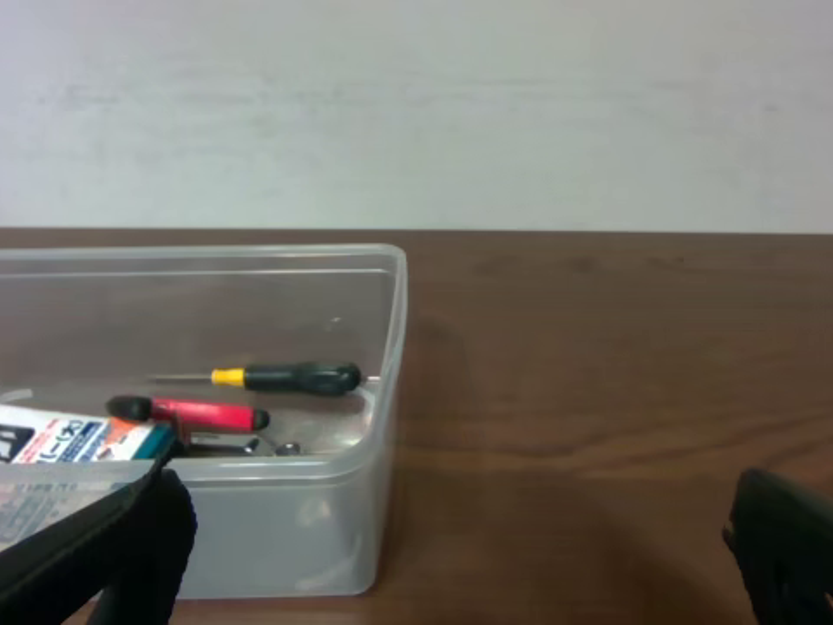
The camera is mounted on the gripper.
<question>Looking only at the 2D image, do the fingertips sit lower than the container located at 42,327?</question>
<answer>Yes</answer>
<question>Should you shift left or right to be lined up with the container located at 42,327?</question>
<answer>Left</answer>
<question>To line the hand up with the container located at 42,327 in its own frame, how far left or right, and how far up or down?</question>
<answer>Left: 270 millimetres and down: 89 millimetres</answer>
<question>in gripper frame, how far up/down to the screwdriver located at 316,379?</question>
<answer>Down: 124 millimetres</answer>
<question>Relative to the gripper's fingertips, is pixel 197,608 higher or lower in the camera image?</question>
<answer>Lower</answer>
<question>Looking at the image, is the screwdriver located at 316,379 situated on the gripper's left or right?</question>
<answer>Left</answer>
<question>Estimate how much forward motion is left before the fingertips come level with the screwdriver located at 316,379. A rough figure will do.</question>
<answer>246 millimetres</answer>
